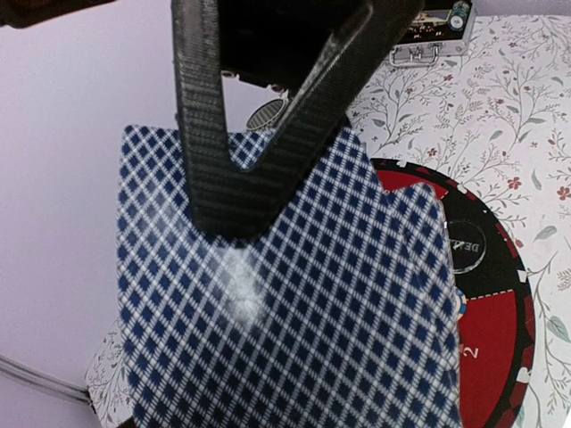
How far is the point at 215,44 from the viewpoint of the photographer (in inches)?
2.43

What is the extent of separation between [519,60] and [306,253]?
55.8 cm

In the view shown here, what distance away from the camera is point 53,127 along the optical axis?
431 mm

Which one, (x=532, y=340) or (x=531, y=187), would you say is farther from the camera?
(x=531, y=187)

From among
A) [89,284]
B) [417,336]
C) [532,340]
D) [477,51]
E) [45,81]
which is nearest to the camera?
[417,336]

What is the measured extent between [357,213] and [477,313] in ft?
0.832

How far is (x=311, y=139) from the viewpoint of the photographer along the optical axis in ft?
0.234

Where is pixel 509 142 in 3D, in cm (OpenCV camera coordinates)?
(28.8, -8.6, 30.6)

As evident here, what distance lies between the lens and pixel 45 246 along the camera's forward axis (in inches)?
17.73

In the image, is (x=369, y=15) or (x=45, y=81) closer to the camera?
(x=369, y=15)

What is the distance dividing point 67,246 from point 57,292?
9.7cm

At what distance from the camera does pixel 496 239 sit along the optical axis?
0.850 feet

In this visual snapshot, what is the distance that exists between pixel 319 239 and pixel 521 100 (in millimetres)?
454

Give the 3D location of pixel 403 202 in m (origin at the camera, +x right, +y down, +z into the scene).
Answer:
(0.025, -0.001, 0.061)

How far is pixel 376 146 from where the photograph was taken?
0.438 meters

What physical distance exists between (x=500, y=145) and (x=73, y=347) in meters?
0.837

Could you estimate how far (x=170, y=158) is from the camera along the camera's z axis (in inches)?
2.75

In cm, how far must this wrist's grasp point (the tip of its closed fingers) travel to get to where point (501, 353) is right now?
23.0

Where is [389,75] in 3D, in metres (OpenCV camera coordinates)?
(0.207, -0.261, 0.528)

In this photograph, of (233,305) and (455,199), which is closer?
(233,305)

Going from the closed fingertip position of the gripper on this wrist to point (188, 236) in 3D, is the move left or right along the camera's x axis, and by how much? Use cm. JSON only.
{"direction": "left", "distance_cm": 2.1}

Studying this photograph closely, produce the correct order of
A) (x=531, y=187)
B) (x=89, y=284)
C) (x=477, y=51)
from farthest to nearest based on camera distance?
1. (x=89, y=284)
2. (x=477, y=51)
3. (x=531, y=187)

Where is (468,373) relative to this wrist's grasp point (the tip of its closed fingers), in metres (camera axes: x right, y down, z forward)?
(0.163, 0.092, 0.113)

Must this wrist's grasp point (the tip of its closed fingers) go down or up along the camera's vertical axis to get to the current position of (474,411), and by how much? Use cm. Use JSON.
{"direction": "down", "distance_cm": 11.9}

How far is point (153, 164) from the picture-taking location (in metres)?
0.068

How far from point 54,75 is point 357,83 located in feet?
1.937

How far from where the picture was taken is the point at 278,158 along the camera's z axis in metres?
0.070
